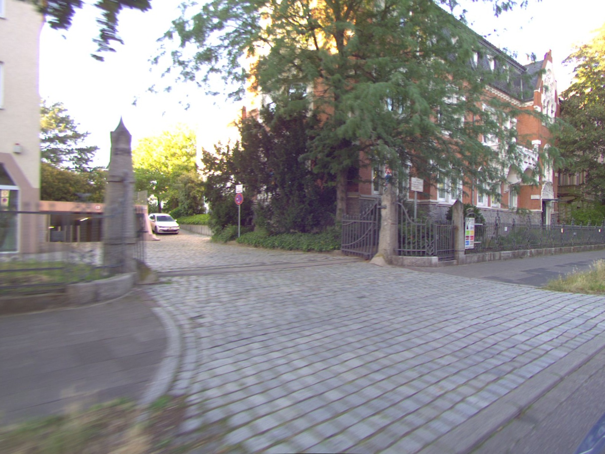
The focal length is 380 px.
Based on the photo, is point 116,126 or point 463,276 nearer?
point 116,126

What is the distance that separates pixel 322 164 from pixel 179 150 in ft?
138

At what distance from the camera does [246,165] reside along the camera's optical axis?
15520 mm

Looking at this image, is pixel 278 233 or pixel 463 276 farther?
pixel 278 233

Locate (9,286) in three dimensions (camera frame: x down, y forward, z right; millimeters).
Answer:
(777, 5301, -3996)

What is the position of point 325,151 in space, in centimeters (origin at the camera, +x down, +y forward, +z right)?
(-284, 1468, 90)

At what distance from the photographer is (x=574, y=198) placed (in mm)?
35243

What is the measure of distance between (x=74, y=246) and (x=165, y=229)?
26.0m

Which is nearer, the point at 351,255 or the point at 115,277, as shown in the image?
the point at 115,277

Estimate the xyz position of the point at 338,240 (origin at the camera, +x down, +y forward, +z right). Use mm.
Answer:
(460, 13784, 1341)

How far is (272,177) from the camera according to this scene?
15378 millimetres

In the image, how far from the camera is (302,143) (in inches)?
594

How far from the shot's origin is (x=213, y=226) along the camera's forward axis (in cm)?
2449

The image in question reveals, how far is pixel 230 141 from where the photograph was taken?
2238cm

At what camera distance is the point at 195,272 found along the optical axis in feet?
26.9

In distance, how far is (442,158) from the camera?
10.6 metres

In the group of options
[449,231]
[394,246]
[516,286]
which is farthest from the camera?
[449,231]

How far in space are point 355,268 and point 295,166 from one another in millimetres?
6580

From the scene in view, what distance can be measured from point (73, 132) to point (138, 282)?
4277cm

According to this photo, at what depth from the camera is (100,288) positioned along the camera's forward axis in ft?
18.6

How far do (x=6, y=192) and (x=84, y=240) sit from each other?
11.1 meters

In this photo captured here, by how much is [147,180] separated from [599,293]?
5064cm

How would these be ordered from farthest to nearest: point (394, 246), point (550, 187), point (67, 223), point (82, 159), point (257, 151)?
point (82, 159) → point (550, 187) → point (257, 151) → point (394, 246) → point (67, 223)
